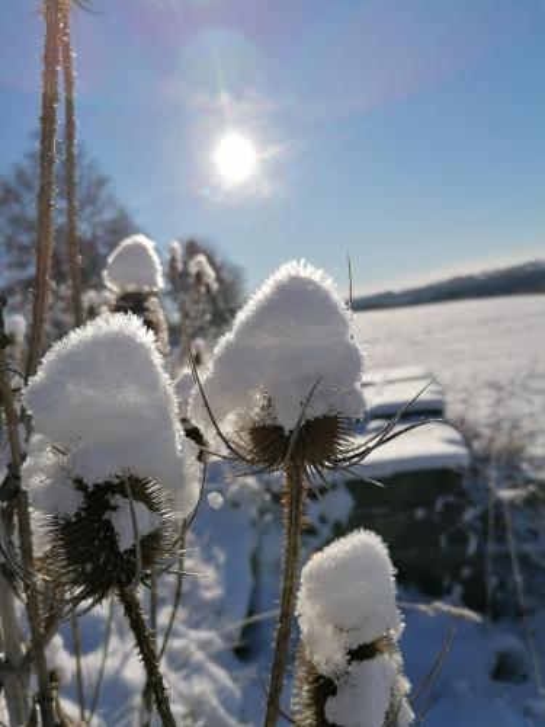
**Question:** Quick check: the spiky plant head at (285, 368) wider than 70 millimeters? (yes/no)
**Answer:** No

